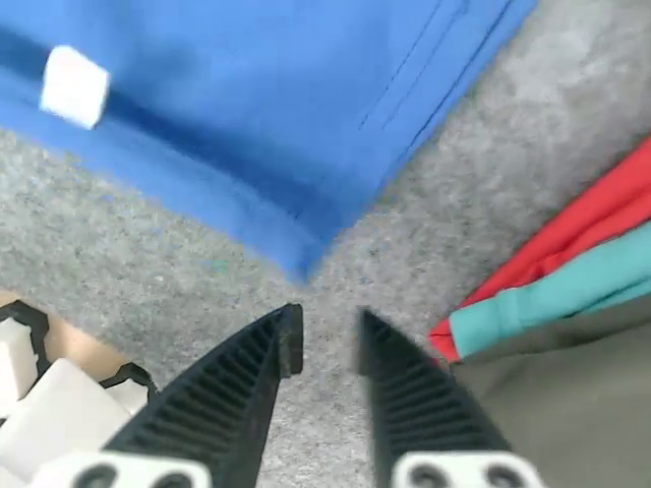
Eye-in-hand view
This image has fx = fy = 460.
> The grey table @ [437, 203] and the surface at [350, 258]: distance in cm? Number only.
4.1
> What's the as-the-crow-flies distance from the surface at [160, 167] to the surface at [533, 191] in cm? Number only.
13.9
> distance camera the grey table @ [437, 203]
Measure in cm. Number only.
17.6
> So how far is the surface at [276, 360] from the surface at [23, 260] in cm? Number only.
13.3
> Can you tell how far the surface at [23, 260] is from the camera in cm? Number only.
18.5
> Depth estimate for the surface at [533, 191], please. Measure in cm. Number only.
17.5
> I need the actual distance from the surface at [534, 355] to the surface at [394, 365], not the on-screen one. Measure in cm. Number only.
7.5
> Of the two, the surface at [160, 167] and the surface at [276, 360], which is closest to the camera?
surface at [276, 360]
